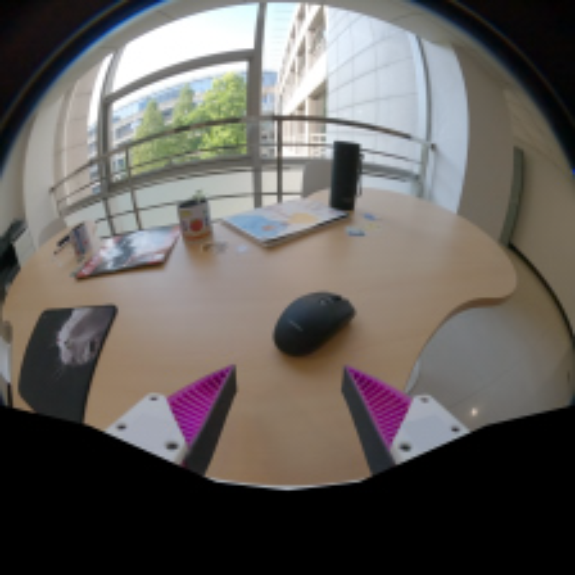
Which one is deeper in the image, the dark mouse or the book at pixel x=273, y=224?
The book sits farther back.
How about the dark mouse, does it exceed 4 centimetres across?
yes
